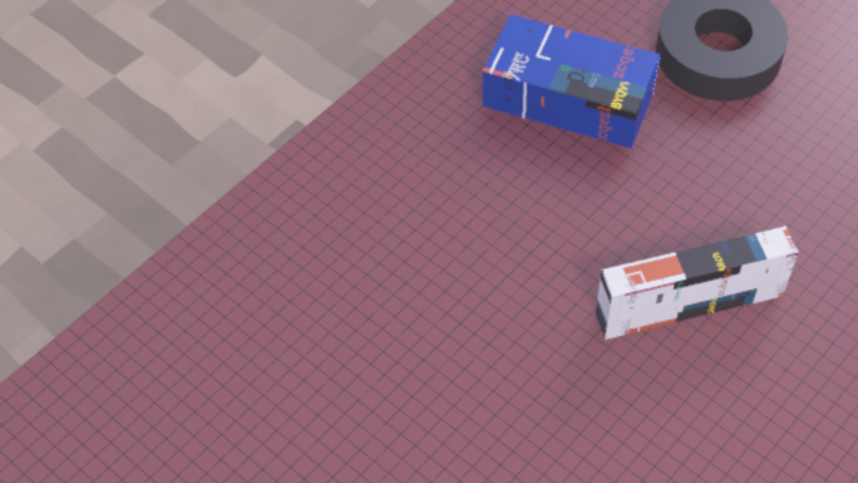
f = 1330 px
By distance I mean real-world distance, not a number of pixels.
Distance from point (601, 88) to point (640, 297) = 13.1cm
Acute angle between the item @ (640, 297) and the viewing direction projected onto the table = 78°
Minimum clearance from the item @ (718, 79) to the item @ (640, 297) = 11.3cm
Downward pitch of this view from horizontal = 56°
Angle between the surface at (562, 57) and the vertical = 90°
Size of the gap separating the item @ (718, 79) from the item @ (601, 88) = 1.2cm
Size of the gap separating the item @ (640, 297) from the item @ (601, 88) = 9.3cm
